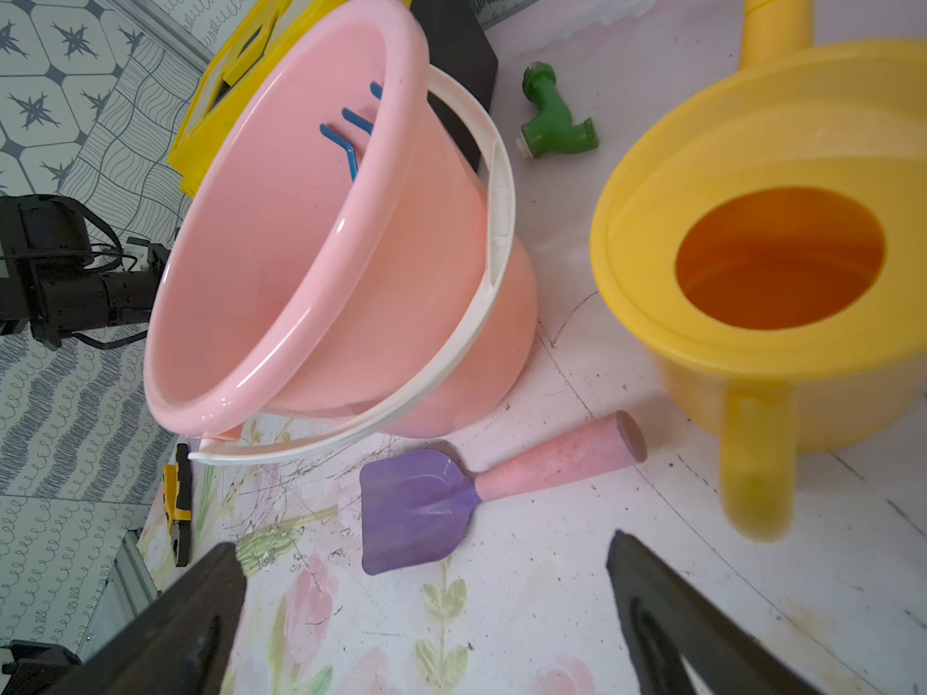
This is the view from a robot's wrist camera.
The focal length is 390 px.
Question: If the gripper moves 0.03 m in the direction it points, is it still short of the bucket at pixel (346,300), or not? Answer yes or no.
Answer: yes

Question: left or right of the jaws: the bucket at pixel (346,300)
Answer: I'd say left.

